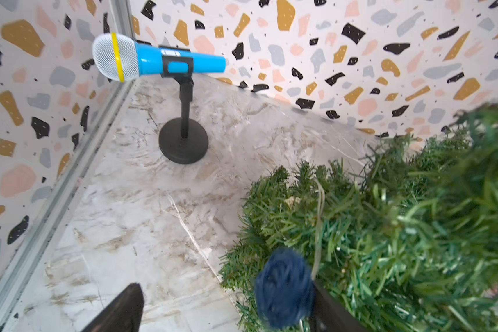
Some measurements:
Prompt: From the wrist cam's point of view, where is the blue microphone relative to the gripper's aim, horizontally and vertically?
Response: left by 0.124 m and up by 0.105 m

Prompt: Where along the depth axis is the blue microphone, counting from the camera?
Response: approximately 0.247 m

Prompt: Would moving the gripper 0.9 m in its pointing direction leave it still before the black stand located at (182, 137)? Answer yes or no.
Response: no

Prompt: Does reaching the black stand located at (182, 137) mean moving the hand left or right?
Response: left

